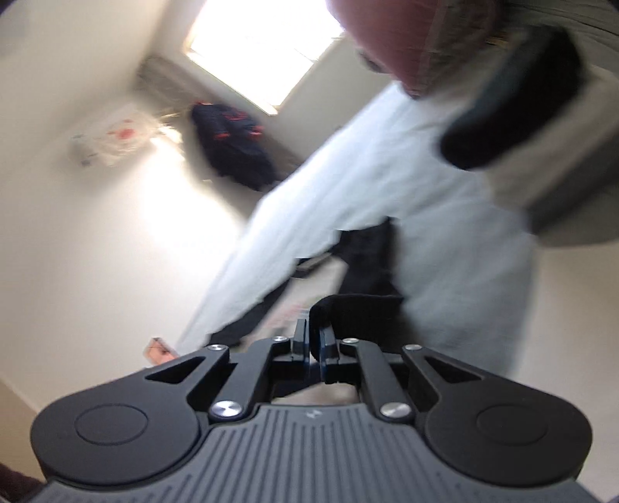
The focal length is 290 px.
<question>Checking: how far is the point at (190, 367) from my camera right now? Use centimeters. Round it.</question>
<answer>Maybe 8 cm.</answer>
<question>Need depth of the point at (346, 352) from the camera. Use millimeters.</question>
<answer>Roughly 96 mm from the viewpoint.</answer>
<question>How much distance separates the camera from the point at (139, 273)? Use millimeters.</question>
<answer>The depth is 1963 mm.</answer>
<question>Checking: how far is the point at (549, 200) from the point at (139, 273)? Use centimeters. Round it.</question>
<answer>Best guess: 237 cm.</answer>
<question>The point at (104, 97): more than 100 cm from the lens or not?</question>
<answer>yes</answer>
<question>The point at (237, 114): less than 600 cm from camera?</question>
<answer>yes</answer>
